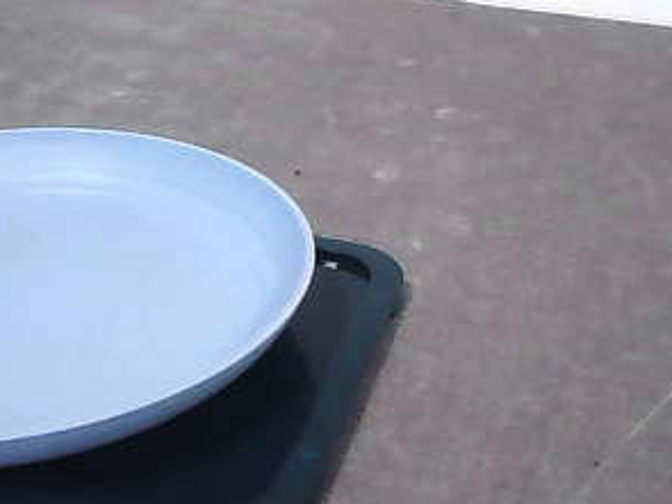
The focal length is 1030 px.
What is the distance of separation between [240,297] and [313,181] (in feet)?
0.403

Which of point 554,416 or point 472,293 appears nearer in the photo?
point 554,416

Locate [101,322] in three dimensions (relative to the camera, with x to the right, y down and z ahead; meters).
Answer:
(-0.079, 0.024, 0.347)

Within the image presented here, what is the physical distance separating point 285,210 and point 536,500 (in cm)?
13.7

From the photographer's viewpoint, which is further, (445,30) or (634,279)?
(445,30)

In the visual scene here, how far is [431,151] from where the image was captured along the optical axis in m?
0.501

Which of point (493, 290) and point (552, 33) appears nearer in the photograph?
point (493, 290)

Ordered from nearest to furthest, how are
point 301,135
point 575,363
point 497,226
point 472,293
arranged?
point 575,363 → point 472,293 → point 497,226 → point 301,135

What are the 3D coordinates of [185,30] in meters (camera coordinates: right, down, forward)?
(-0.090, -0.133, 0.632)

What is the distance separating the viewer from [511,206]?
18.01 inches

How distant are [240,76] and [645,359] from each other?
11.79 inches

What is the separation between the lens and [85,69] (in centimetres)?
56.7

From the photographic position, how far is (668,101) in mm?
576

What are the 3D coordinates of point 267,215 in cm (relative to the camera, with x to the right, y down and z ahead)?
(-2.5, -1.3, 37.7)

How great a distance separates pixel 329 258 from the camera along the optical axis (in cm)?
39.8

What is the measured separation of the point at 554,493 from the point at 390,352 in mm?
81

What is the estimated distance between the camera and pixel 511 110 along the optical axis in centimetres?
55.4

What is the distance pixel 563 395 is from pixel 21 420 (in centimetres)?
17.3

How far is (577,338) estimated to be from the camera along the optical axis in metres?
0.370

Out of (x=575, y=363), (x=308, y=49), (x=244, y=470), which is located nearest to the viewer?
(x=244, y=470)

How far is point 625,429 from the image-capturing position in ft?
1.073

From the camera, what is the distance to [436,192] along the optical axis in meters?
0.465

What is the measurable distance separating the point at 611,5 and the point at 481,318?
0.396 m
